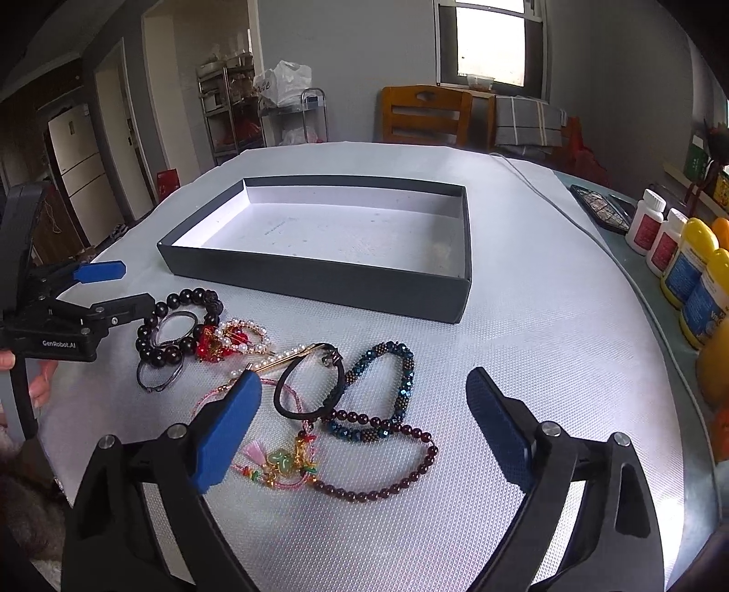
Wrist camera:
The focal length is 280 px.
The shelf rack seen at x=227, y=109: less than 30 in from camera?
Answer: no
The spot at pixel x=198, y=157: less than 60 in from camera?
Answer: no
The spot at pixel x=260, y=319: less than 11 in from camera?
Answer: yes
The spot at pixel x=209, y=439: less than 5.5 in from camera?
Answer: yes
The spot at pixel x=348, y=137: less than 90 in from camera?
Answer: yes
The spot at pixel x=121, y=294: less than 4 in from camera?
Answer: no
